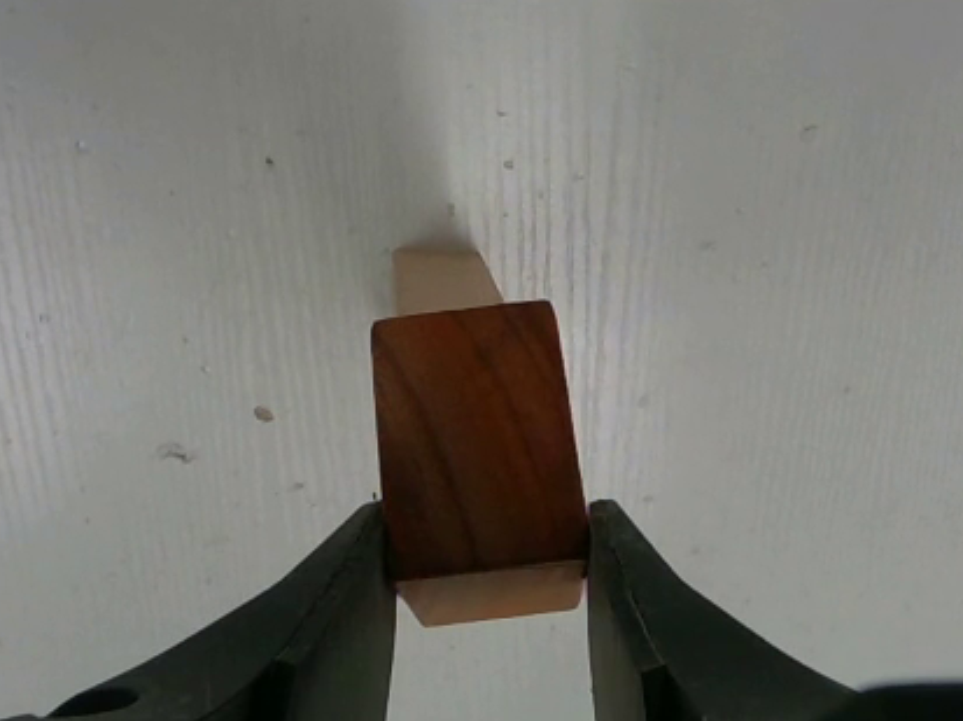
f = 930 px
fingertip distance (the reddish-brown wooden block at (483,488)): 0.9 centimeters
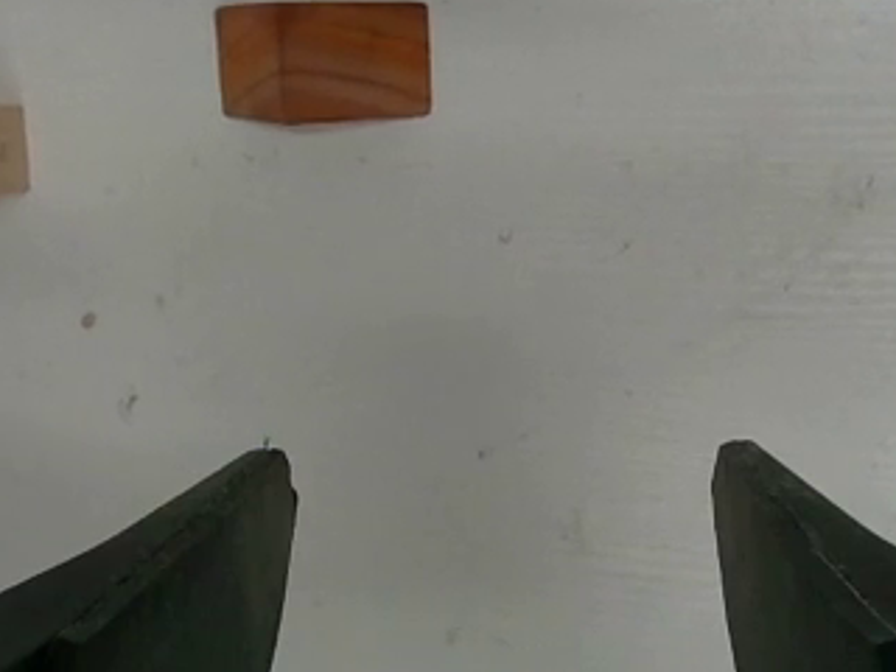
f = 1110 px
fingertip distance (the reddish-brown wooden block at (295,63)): 15.8 centimeters
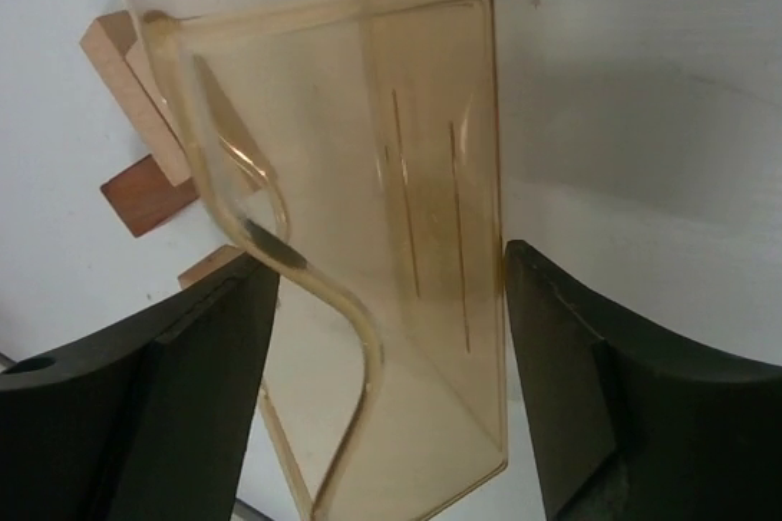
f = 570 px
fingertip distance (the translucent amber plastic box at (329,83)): 4.9 centimeters
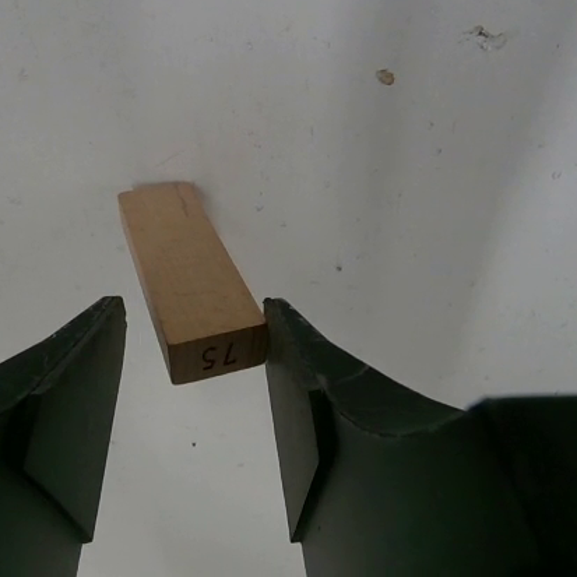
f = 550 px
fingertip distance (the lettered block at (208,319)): 1.6 centimeters
